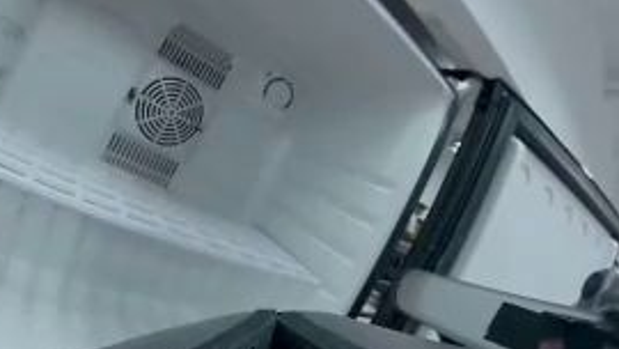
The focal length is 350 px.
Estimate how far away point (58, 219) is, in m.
0.36
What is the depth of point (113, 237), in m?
0.40
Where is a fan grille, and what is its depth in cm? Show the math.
Location: (170, 106)
Edge pixels: (168, 76), (168, 145)
Apparent size = 145 - 76 = 69 px
True size ≈ 8.1 cm
Depth = focal length × true size / apparent size = 350 × 8.1 / 69 = 41.1 cm
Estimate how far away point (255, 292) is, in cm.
40.6
